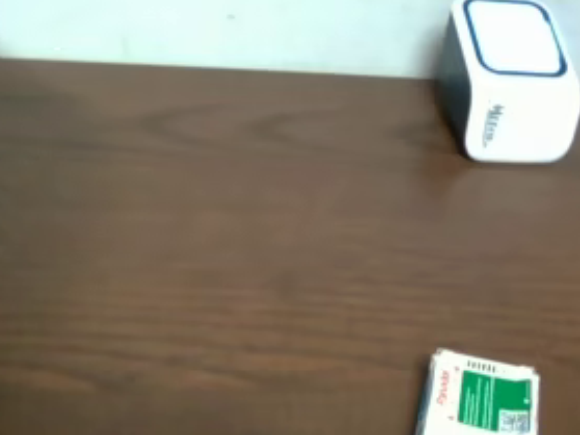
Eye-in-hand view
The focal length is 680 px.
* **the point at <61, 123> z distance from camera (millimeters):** 511
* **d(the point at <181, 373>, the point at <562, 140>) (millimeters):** 338
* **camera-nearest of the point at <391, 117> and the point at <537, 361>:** point at <537, 361>
